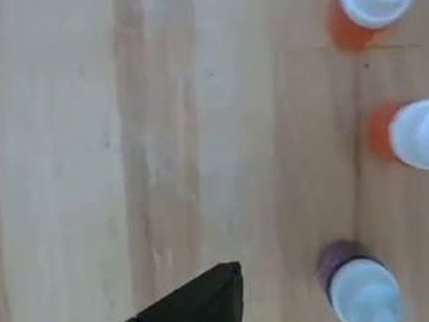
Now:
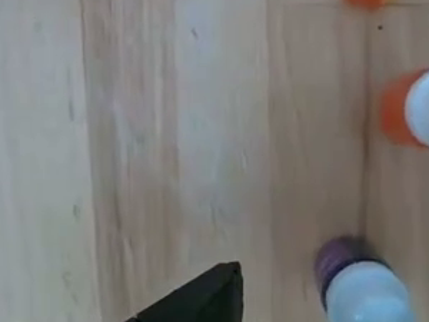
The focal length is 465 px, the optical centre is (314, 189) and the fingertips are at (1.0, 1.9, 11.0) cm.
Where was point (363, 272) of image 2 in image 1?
[360, 268]
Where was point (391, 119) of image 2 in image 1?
[377, 141]
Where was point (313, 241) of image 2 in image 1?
[315, 243]
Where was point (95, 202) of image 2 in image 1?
[128, 216]
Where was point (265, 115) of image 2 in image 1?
[271, 140]
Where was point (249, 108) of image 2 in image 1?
[258, 134]
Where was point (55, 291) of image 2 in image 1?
[93, 293]
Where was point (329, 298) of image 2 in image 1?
[333, 291]
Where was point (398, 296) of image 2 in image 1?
[387, 285]
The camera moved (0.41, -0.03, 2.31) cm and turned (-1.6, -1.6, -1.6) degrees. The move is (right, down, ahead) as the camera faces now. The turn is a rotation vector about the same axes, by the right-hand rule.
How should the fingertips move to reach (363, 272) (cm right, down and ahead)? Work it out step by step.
Match in image 1: (360, 268)
Lens distortion: small
Corrected for the turn = (360, 268) rotated by (1.6, 1.6, 1.6) degrees = (371, 256)
Parallax in y = 256 - 272 = -16 px
Pixels from centre = 256 - 189 = 67 px
Depth = (focal length × move down - pixels from centre × move ahead) / parallax = (465 × (-0.03) - 67 × 2.31) / (-16) = (-13.95 - 154.77) / (-16) = -168.72 / (-16) = 10.5 cm
Right of the camera = (x - centre x) × depth / focal length = (363 - 314) × 10.5 / 465 = 1.1 cm
Down from the camera = (y - centre y) × depth / focal length = (272 - 189) × 10.5 / 465 = 1.9 cm
From the fingertips = (right, down, depth) - fingertips = (1.1, 1.9, 10.5) - (1.0, 1.9, 11.0) = (0.1, 0.0, -0.5) cm
Between the fingers? yes
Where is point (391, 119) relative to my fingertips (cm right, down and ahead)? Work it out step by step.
Match in image 1: (377, 141)
Lens distortion: small, but the parallax is too slight for a reliable depth
Estimated depth ≈ 11.2 cm
Right of the camera = (x - centre x) × depth / focal length = (391 - 314) × 11.2 / 465 = 1.9 cm
Down from the camera = (y - centre y) × depth / focal length = (119 - 189) × 11.2 / 465 = -1.7 cm
From the fingertips = (right, down, depth) - fingertips = (1.9, -1.7, 11.2) - (1.0, 1.9, 11.0) = (0.9, -3.6, 0.2) cm
Between the fingers? no
